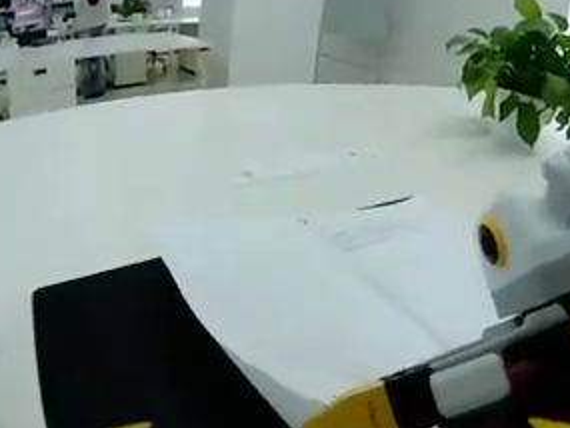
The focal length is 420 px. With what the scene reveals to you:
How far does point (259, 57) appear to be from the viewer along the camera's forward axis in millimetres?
2911

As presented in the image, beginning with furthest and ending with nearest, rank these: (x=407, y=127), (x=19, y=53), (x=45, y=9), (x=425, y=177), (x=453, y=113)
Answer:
1. (x=45, y=9)
2. (x=19, y=53)
3. (x=453, y=113)
4. (x=407, y=127)
5. (x=425, y=177)

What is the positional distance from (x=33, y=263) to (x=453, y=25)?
9.756ft

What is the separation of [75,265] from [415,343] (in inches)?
13.13

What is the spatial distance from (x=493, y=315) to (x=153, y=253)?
33.8 cm

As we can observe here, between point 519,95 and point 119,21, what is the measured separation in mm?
4949

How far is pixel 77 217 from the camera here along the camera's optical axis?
477 millimetres

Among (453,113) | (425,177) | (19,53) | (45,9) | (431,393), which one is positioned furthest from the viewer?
(45,9)

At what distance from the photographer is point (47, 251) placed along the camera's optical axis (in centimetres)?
40.9

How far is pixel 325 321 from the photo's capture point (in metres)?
0.34

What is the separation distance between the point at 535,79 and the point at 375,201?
1.852 feet

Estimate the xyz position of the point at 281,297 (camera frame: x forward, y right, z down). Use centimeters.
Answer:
(36.4, -0.4, 7.2)

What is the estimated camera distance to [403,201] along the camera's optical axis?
563 millimetres

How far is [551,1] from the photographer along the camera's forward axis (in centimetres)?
196.2

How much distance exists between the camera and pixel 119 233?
1.474 ft

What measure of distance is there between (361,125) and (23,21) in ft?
15.57

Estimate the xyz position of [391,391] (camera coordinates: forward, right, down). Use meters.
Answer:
(0.168, 0.045, 0.077)

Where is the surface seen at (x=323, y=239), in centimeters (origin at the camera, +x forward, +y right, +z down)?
(44.4, 4.0, 2.6)

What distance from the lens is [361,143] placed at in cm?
78.0

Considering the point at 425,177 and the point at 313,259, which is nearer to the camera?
the point at 313,259

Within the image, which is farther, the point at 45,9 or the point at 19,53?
the point at 45,9

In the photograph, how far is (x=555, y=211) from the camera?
17.3cm

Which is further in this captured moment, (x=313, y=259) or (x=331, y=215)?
(x=331, y=215)
